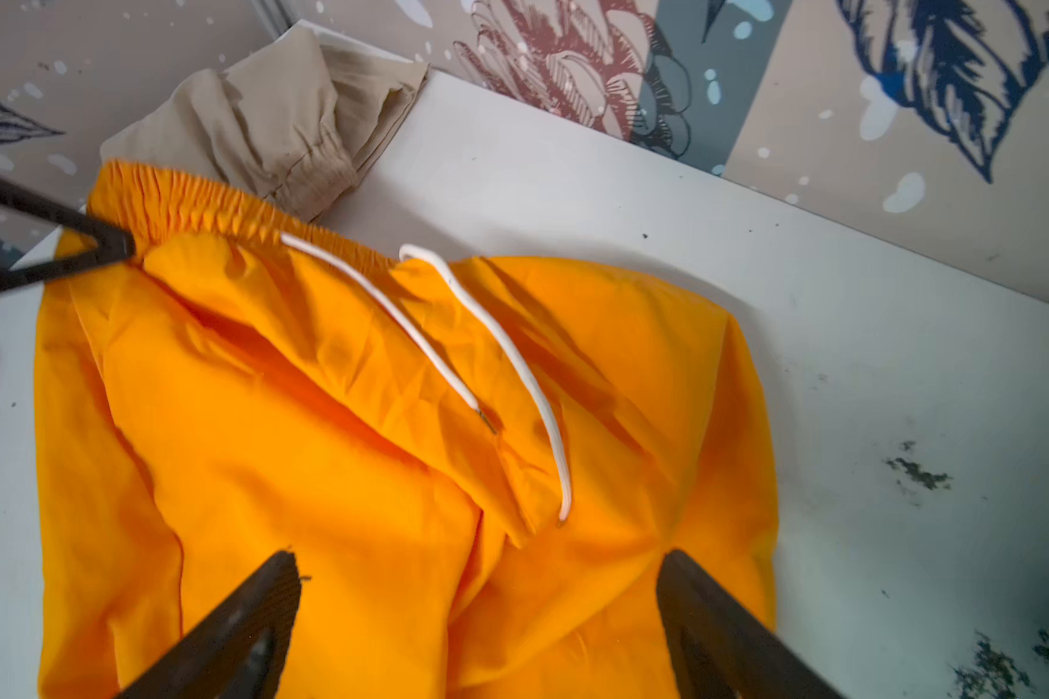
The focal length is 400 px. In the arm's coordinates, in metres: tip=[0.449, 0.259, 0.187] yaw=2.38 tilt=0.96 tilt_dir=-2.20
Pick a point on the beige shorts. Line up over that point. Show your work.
Beige shorts: pixel (281, 128)
Going straight down, the gripper lands at: (521, 566)
Offset right in the image: about -0.194 m
Offset up in the image: about 0.331 m
Image right, in the arm's axes = (cos(yaw), sin(yaw)) = (cos(2.38), sin(2.38)) = (-0.724, 0.690)
Image up, in the arm's axes = (-sin(yaw), cos(yaw)) = (-0.690, -0.724)
Move = offset right * image right + offset up * image up = -0.194 * (-0.724, 0.690) + 0.331 * (-0.690, -0.724) = (-0.088, -0.374) m
Target = tip + move = (0.449, 0.259) + (-0.088, -0.374) = (0.361, -0.115) m
Distance to move = sqrt((-0.088)^2 + (-0.374)^2) = 0.384 m
Lined up already (within 0.02 m)? 0.384 >= 0.02, so no
